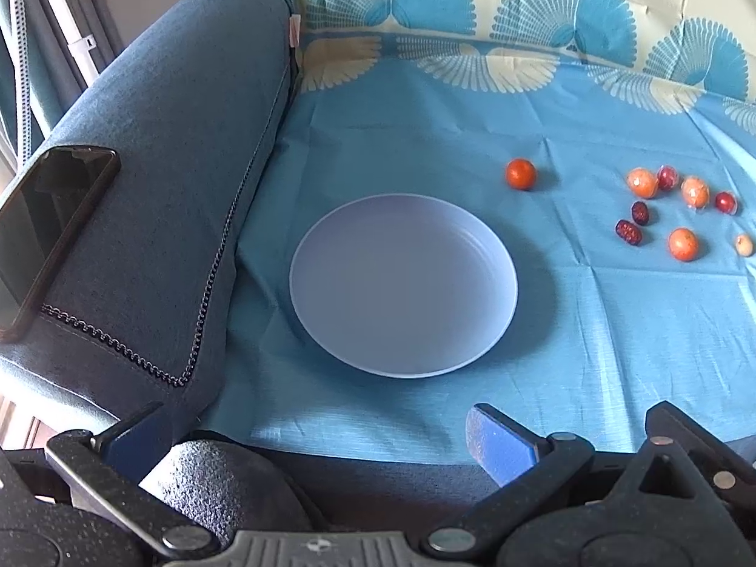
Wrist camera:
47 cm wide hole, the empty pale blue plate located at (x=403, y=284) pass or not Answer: yes
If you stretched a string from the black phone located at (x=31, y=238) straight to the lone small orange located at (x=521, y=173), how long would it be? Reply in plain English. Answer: I get 47.3 cm.
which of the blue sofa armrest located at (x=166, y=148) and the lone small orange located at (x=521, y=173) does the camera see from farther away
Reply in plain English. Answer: The lone small orange sits farther back.
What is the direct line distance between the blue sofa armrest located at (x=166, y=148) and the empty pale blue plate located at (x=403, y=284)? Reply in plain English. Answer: 23.7 cm
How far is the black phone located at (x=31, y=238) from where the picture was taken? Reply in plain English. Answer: Close to 25.2 cm.
